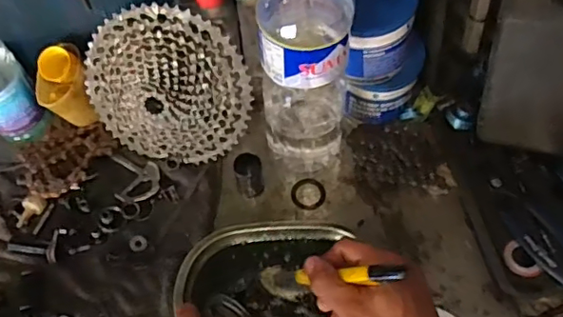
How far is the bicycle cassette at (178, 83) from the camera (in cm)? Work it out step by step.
Edge pixels: (85, 85), (252, 85)
Actual size ≈ 18.9 cm
Size in pixels = 252 - 85 = 167 px
Focal length ≈ 570 px
Depth = focal length × actual size / size in pixels = 570 × 18.9 / 167 = 64.5 cm
